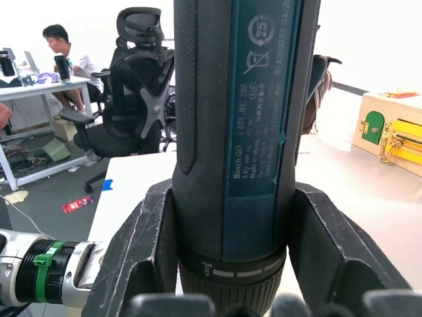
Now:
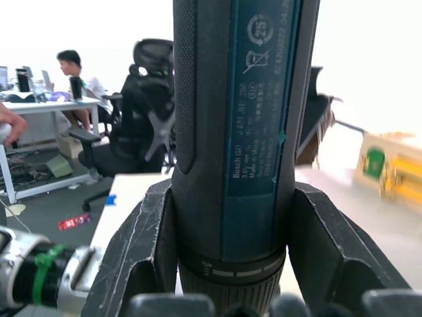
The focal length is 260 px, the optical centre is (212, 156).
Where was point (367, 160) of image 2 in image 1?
[366, 124]
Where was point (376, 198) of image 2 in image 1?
[375, 161]
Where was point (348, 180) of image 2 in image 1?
[346, 144]
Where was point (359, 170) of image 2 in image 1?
[357, 133]
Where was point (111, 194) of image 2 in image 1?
[107, 180]
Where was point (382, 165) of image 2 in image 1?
[381, 128]
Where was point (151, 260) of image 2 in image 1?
on the gripper
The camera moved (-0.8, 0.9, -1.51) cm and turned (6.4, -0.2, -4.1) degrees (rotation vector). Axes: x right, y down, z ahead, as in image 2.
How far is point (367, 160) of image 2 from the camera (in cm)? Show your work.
Same point in image 1: (366, 124)
Lens distortion: small
With the camera's turn undone = (366, 124) rotated by (-6.4, 0.2, 4.1) degrees = (367, 164)
Parallax in y = 164 - 160 = 4 px, too small to triangulate
Estimated depth ≈ 62.8 cm
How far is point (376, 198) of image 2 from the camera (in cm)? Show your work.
Same point in image 1: (375, 161)
Lens distortion: small
With the camera's turn undone = (375, 161) rotated by (-6.4, 0.2, 4.1) degrees = (376, 202)
Parallax in y = 202 - 198 = 4 px, too small to triangulate
Estimated depth ≈ 58.3 cm
